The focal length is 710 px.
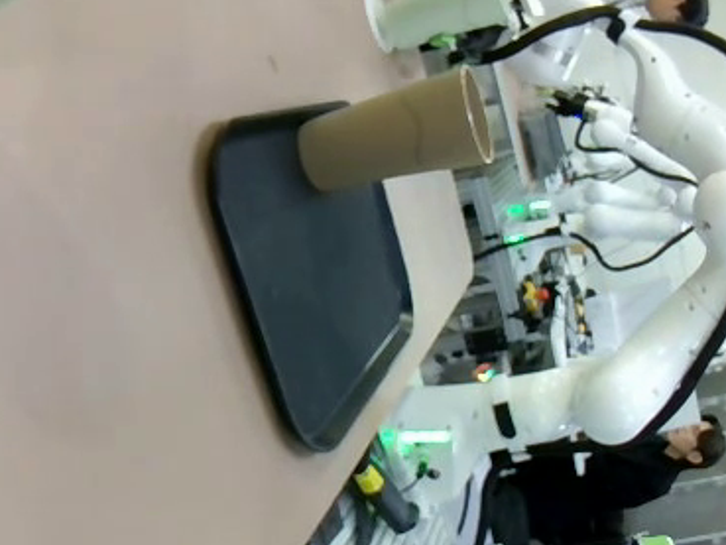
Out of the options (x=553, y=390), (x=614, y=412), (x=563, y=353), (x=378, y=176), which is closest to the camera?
(x=378, y=176)

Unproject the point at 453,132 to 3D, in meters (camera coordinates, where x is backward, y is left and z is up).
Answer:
(-0.571, -0.072, 0.113)

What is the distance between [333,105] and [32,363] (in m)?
0.48

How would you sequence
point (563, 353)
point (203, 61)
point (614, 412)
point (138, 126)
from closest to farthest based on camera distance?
point (138, 126)
point (203, 61)
point (614, 412)
point (563, 353)

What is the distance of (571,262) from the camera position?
2.88 meters

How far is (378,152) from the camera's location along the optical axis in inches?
23.63

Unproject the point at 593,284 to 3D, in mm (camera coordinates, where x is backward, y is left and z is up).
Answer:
(-2814, -931, -43)

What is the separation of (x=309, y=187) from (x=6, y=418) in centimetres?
39.2

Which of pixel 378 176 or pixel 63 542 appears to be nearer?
pixel 63 542

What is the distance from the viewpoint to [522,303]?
2.47 m

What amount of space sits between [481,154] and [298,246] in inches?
6.65

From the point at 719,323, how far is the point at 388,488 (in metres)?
0.51

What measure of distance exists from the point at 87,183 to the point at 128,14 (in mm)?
133

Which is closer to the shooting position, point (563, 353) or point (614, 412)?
point (614, 412)

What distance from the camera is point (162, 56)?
18.09 inches

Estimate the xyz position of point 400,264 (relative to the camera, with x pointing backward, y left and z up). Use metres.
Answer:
(-0.805, -0.042, 0.009)

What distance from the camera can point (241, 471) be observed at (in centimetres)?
45.4

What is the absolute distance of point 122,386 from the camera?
0.37 m

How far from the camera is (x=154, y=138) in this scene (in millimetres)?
437

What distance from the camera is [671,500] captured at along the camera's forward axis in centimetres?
404.1

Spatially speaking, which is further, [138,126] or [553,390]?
[553,390]

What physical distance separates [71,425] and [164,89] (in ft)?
0.77

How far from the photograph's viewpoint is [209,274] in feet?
1.54
